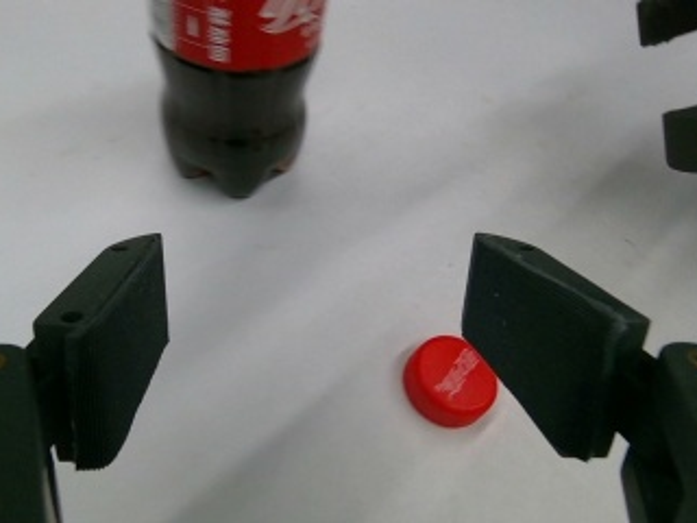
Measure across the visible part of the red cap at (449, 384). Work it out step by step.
True span ~ 3.0 cm
Opposite edges: (417, 346), (477, 418)
Span in pixels = sqrt((477 - 417)**2 + (418 - 346)**2) = 94 px
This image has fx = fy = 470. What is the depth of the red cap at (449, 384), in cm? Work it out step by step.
Distance = focal length * true span / span in pixels = 470 * 3.0 / 94 = 15.0 cm
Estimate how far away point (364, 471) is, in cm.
15.0
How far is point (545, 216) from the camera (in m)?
0.22
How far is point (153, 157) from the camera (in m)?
0.21
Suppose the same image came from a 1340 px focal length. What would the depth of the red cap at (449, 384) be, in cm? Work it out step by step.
Distance = focal length * true span / span in pixels = 1340 * 3.0 / 94 = 42.8 cm
